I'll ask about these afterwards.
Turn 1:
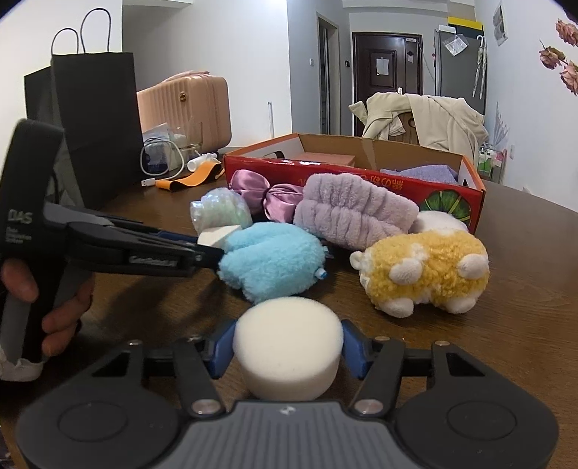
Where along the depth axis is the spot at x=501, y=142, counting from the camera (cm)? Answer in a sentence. The scene depth at the spot at x=501, y=142 is 151.6 centimeters.
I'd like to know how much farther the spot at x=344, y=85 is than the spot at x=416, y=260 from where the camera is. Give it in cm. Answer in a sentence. How much farther the spot at x=344, y=85 is than the spot at x=416, y=260 from the camera: 381.7 centimeters.
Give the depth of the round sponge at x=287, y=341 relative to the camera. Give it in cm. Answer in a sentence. From the viewpoint of this photo, the round sponge at x=287, y=341 is 11.5 centimeters away.
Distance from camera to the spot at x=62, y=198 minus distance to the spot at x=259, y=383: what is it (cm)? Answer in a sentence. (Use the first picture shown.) The spot at x=62, y=198 sits deeper in the scene than the spot at x=259, y=383, by 29.2 centimeters.
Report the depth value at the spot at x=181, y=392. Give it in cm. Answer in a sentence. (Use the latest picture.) Relative to the camera, the spot at x=181, y=392 sits at a depth of 5.8 centimeters.
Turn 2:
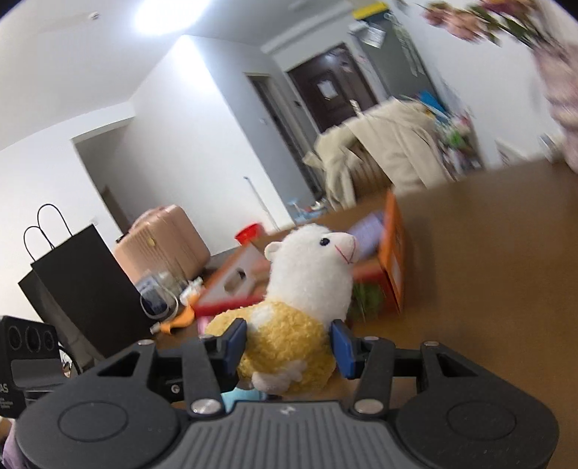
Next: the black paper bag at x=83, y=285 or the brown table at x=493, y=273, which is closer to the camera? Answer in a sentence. Between the black paper bag at x=83, y=285 and the brown table at x=493, y=273, the one closer to the camera is the brown table.
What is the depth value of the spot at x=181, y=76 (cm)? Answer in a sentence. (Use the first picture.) The range from the camera to the spot at x=181, y=76 is 59.9 centimeters.
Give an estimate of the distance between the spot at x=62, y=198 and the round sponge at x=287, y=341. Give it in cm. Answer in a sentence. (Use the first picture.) The estimated distance from the round sponge at x=287, y=341 to the spot at x=62, y=198 is 53.5 centimeters.
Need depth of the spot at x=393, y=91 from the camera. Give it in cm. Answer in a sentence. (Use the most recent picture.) The spot at x=393, y=91 has a depth from the camera of 246.2 centimeters.
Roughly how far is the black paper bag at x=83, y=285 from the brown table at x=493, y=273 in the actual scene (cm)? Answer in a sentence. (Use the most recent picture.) The segment joining the black paper bag at x=83, y=285 and the brown table at x=493, y=273 has a length of 76.4 centimeters.
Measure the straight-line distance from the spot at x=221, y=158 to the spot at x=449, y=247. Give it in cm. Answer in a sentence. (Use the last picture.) The vector from the spot at x=221, y=158 to the spot at x=449, y=247 has a length of 299.1 centimeters.
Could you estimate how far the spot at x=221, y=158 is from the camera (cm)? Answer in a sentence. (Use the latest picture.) The range from the camera to the spot at x=221, y=158 is 302.3 centimeters.
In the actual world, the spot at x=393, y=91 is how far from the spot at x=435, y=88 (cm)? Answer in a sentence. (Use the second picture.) The straight-line distance between the spot at x=393, y=91 and the spot at x=435, y=88 is 45.3 centimeters.
